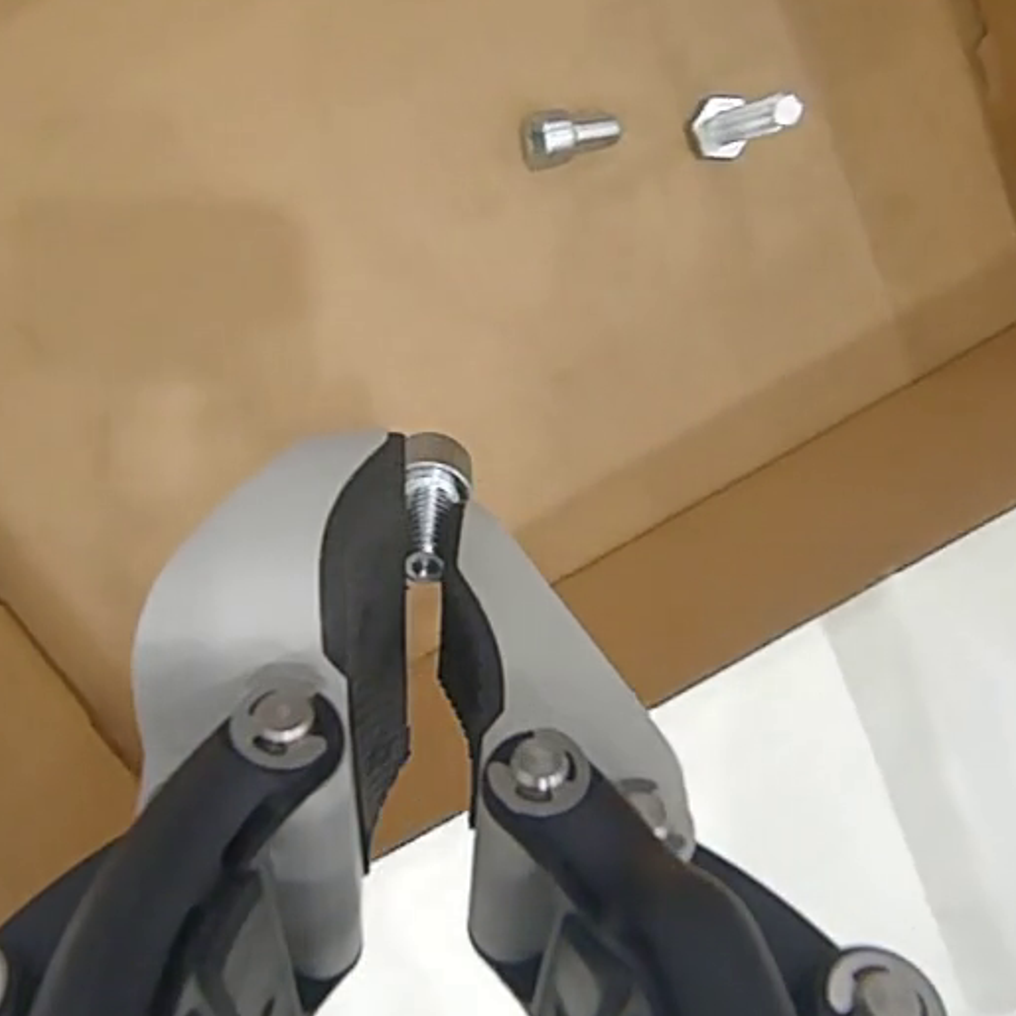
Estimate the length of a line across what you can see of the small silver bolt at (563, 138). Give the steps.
Real span ≈ 2.4 cm
Edge pixels: (521, 142), (619, 133)
Span in the image = √((619 - 521)² + (142 - 133)²) = 98 px
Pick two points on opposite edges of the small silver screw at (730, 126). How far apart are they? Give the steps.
Real span ≈ 2.6 cm
Edge pixels: (687, 129), (797, 122)
Span in the image = √((797 - 687)² + (129 - 122)²) = 110 px
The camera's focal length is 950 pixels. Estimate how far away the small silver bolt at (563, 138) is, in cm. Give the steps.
Distance = focal length · real span / span in the image = 950 · 2.4 / 98 = 23.3 cm
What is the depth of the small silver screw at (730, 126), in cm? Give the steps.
Distance = focal length · real span / span in the image = 950 · 2.6 / 110 = 22.5 cm
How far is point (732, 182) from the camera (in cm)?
23.4
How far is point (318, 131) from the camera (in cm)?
22.2
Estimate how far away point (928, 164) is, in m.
0.237
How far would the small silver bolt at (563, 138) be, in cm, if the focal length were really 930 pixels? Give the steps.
Distance = focal length · real span / span in the image = 930 · 2.4 / 98 = 22.8 cm
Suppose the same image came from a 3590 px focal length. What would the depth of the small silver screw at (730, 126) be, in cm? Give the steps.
Distance = focal length · real span / span in the image = 3590 · 2.6 / 110 = 84.9 cm
